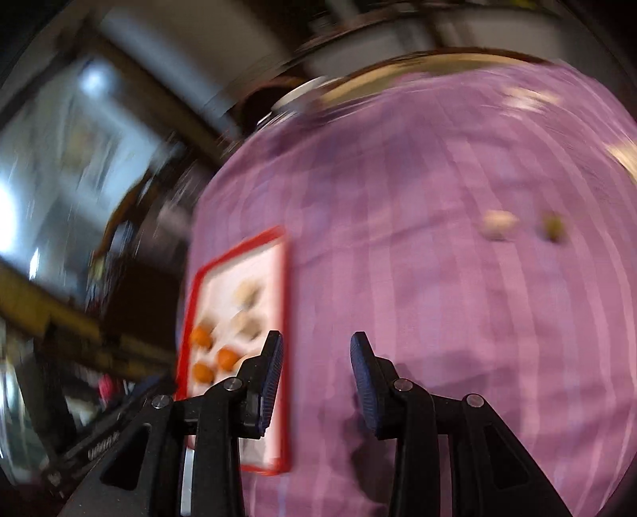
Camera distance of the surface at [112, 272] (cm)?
94.7 cm.
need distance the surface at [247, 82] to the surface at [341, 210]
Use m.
1.696 m.
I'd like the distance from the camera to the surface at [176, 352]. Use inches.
46.2 in.
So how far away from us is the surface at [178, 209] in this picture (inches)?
19.9 in.
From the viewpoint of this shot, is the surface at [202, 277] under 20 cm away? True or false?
False.
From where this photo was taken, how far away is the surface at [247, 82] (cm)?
129.0 cm.
